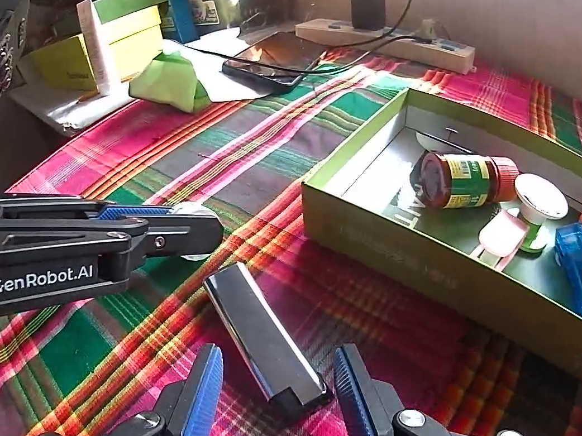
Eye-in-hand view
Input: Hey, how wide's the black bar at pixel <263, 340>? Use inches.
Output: 0.8
